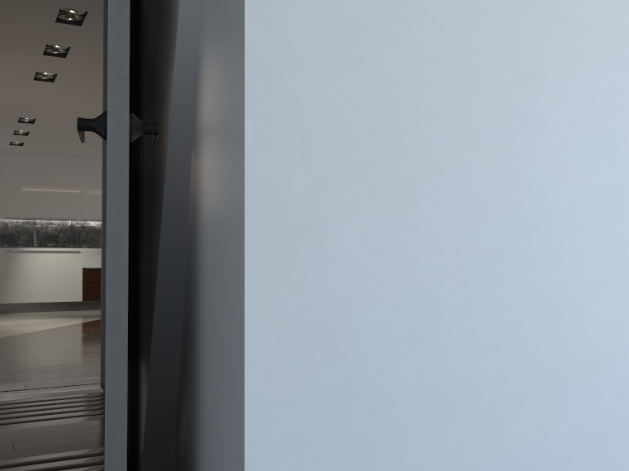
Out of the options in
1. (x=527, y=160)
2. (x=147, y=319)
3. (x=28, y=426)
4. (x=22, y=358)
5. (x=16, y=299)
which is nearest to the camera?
(x=527, y=160)

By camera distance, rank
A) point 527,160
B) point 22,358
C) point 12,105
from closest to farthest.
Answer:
1. point 527,160
2. point 22,358
3. point 12,105

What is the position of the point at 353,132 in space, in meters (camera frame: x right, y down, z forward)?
(0.05, -0.14, 0.98)

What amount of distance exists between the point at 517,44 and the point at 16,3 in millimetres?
5030

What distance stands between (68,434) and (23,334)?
5.22m

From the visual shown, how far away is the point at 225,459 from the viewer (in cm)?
111

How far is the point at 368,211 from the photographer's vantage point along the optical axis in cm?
98

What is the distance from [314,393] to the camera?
95cm

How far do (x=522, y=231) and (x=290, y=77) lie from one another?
0.40m

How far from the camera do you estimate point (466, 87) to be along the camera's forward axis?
1031 millimetres

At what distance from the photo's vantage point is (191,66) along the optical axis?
5.37 feet

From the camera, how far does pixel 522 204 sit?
105cm

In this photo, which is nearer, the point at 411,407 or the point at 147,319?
the point at 411,407

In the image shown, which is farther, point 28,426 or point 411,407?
point 28,426

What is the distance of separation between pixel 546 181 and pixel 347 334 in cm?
38

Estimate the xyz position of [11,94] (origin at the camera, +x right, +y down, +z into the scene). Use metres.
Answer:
(-3.13, -1.47, 8.07)

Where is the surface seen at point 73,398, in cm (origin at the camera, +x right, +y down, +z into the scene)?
(-124, 85, 394)

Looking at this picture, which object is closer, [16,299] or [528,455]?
[528,455]

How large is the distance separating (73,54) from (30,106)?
8.02 feet

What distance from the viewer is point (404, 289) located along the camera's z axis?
0.99m

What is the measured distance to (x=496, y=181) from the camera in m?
1.04

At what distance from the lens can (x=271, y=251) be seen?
0.95m

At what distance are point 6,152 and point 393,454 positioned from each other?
12202 millimetres
